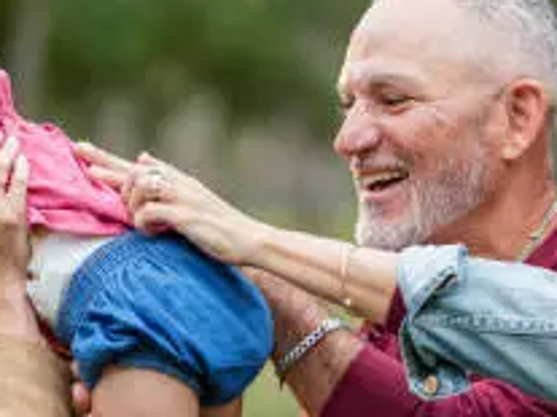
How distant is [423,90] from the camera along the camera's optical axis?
28.3 ft

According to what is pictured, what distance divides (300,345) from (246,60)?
4412cm

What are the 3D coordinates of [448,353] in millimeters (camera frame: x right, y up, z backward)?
(239, -205, -7424)

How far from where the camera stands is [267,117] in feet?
188

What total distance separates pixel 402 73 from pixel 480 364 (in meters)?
1.33

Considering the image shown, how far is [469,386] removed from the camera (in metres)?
7.96

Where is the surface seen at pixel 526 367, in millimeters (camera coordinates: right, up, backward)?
(345, -221, -7340)

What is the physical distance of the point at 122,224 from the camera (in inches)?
326

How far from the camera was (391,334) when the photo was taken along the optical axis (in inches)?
347

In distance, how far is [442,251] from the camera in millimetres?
7493

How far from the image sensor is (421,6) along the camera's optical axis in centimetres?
874

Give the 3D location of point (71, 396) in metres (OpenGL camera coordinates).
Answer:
(-0.32, -0.29, -8.21)

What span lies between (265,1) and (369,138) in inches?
1561

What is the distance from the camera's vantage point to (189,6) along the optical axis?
45333 millimetres

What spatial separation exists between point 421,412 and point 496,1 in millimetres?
1159

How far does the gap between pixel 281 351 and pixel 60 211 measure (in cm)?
44

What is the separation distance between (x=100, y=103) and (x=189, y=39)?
303 inches

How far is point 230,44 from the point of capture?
162 feet
